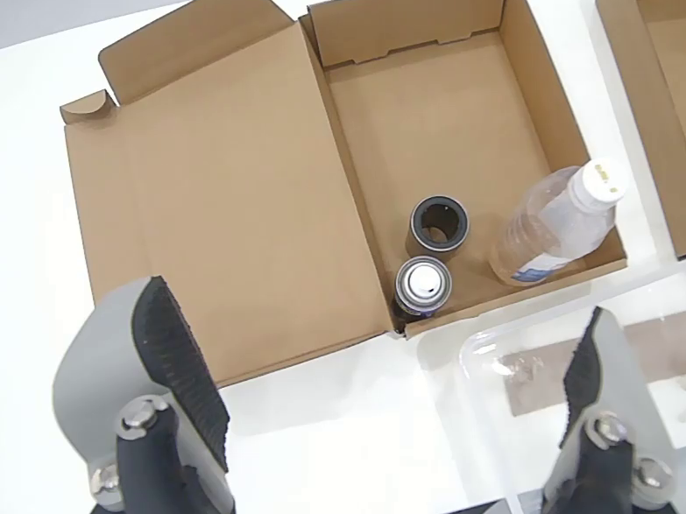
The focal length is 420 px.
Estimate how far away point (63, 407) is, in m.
0.088
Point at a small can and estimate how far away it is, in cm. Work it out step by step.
Location: (421, 292)
Edge pixels: (422, 256), (422, 319)
Size in the image = 319 − 256 = 63 px
Physical size ≈ 4.9 cm
Depth = focal length × physical size ÷ size in the image = 420 × 4.9 ÷ 63 = 32.7 cm
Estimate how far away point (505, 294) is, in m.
0.423
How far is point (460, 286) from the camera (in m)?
0.424
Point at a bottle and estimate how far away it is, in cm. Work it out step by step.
Location: (565, 215)
Edge pixels: (534, 186), (576, 258)
Size in the image = √((576 − 534)² + (258 − 186)²) = 83 px
Physical size ≈ 6.0 cm
Depth = focal length × physical size ÷ size in the image = 420 × 6.0 ÷ 83 = 30.4 cm
